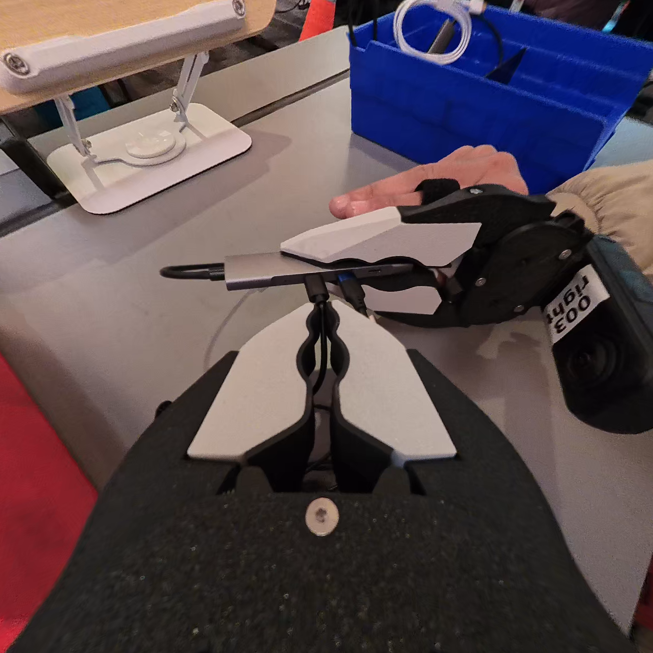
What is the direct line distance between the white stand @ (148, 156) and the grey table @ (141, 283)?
19.7 centimeters
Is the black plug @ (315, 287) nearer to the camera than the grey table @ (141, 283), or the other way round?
The black plug
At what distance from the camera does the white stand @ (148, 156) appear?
34.6 centimeters
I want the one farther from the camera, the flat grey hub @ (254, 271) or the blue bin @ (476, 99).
The blue bin
